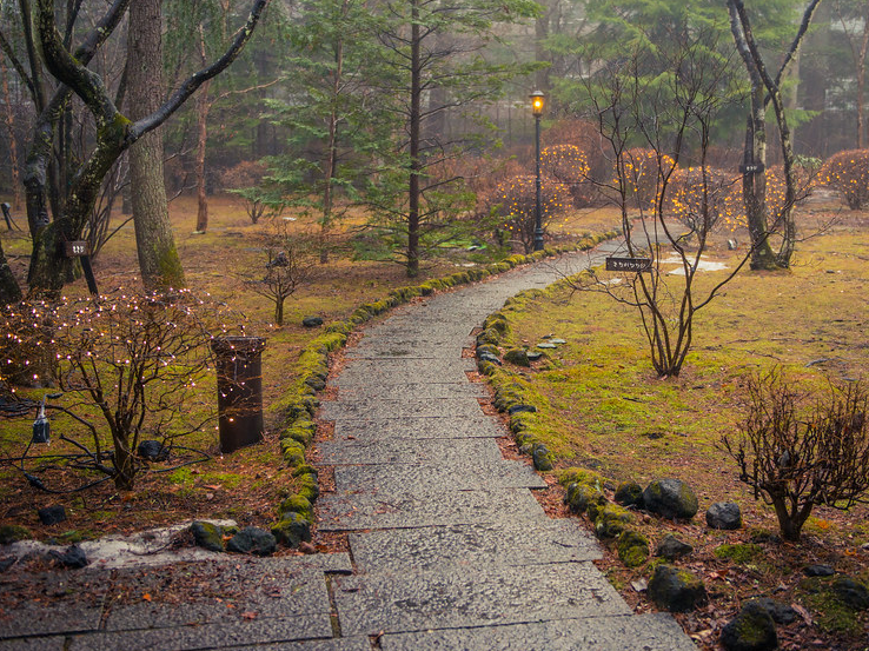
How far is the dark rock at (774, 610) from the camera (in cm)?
396.8
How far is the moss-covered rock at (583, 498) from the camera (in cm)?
534.4
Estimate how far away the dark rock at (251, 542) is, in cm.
457.0
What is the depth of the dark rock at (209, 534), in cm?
453.1
